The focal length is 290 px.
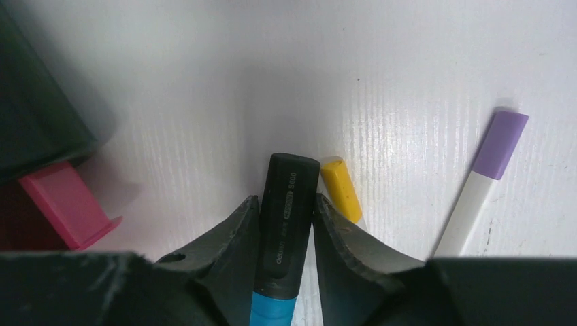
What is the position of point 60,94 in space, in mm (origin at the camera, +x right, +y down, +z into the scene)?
(-101, -31, 129)

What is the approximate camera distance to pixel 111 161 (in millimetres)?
148

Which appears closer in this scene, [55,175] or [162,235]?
[55,175]

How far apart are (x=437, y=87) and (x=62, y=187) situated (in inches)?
6.57

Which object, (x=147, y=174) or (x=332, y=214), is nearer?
(x=332, y=214)

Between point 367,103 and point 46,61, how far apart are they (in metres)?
0.151

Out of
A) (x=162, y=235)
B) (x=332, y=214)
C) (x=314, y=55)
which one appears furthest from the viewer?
(x=162, y=235)

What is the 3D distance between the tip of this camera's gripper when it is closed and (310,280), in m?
0.051

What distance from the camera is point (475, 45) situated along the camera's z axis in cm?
12.7

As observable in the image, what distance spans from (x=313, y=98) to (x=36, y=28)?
0.425 ft

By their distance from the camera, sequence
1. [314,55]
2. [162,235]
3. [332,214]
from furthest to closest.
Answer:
[162,235] → [314,55] → [332,214]

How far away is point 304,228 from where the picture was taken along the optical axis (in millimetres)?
135

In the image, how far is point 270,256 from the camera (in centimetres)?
13.3

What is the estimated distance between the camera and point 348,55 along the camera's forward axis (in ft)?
0.427

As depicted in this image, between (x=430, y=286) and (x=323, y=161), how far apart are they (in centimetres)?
11.3

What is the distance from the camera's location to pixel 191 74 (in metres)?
0.135

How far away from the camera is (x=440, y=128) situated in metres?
0.137

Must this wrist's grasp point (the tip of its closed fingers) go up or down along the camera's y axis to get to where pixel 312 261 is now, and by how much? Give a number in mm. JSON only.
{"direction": "down", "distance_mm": 35}

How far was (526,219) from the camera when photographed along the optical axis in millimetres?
147

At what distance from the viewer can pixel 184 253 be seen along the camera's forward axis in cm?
7.5

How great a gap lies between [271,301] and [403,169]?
0.088 meters

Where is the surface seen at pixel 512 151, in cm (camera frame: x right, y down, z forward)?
(10.0, -0.6, 13.1)

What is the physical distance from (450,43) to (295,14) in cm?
6.8

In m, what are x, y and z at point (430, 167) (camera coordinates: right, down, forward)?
(0.069, 0.001, 0.143)

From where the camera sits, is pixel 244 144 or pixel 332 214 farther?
pixel 244 144

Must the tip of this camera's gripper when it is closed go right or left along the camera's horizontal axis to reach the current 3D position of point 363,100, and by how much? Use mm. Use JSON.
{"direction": "right", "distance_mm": 36}

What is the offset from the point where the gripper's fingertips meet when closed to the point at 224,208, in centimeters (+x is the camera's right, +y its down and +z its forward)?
(-3.2, 0.5, 0.4)
